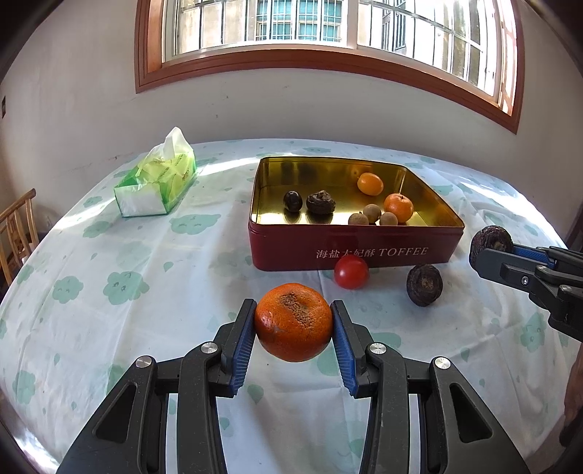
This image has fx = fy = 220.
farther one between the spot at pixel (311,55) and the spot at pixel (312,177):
spot at pixel (311,55)
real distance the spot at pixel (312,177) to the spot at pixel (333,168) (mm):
36
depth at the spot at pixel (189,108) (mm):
595
